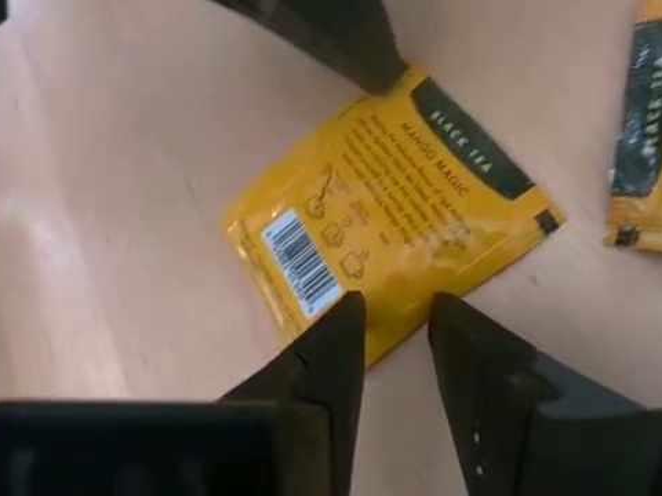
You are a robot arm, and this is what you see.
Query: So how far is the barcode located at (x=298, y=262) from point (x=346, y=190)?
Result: 0.9 inches
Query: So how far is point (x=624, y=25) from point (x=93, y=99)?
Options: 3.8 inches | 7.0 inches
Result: 7.0 inches
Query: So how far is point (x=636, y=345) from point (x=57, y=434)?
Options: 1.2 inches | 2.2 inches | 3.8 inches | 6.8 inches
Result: 3.8 inches
